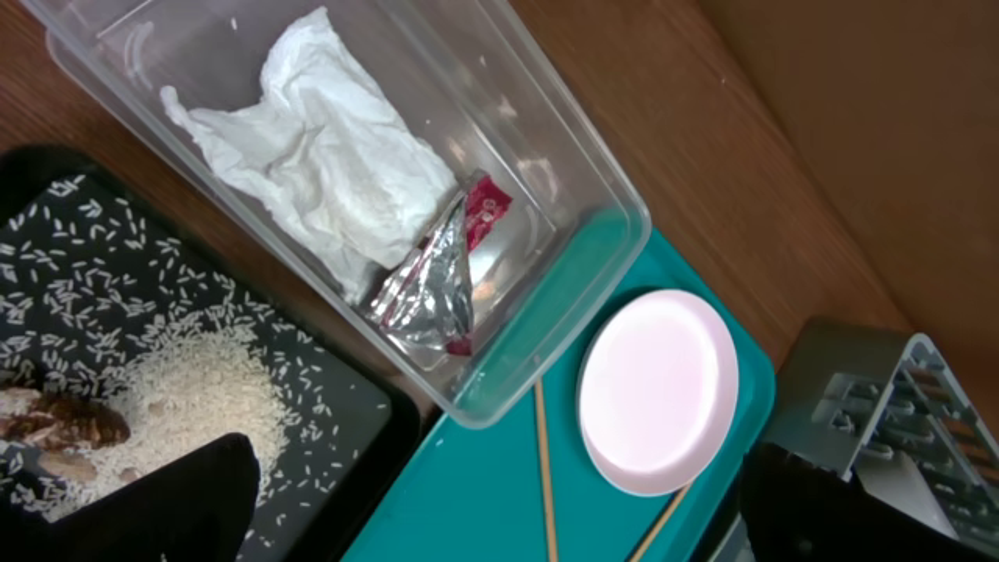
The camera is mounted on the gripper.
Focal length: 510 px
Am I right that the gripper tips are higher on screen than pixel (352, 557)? Yes
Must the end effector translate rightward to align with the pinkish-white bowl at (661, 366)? Yes
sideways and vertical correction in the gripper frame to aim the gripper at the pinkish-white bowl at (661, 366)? Right: 15.0 centimeters, down: 20.7 centimeters
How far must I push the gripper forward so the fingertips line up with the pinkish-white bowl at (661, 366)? 32.2 centimeters
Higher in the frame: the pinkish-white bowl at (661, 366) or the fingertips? The pinkish-white bowl at (661, 366)
